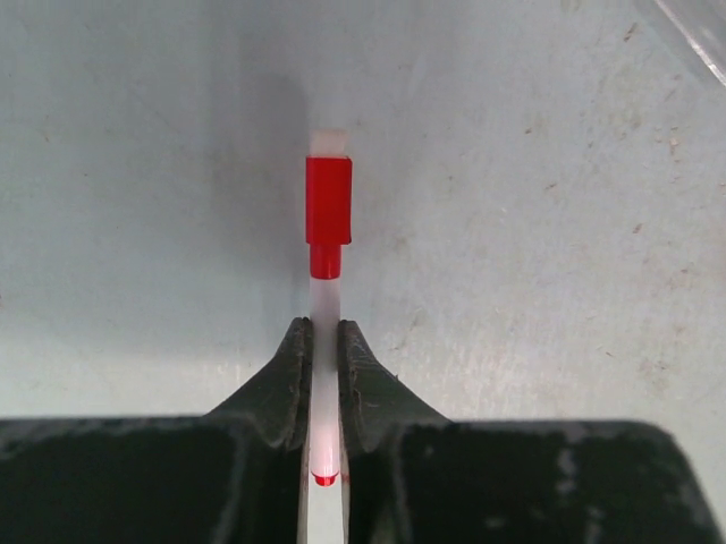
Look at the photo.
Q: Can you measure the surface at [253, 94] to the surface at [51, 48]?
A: Best guess: 0.058 metres.
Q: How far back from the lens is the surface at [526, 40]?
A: About 0.152 metres.
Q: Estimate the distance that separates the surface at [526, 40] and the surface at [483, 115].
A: Around 0.025 metres.
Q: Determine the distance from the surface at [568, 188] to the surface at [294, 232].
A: 0.092 metres
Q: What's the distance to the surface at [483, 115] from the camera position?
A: It's 0.156 metres away.
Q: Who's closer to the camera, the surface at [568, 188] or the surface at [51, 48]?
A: The surface at [51, 48] is closer to the camera.
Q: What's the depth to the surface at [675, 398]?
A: Roughly 0.192 metres.
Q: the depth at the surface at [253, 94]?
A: The camera is 0.144 metres from the surface at [253, 94].
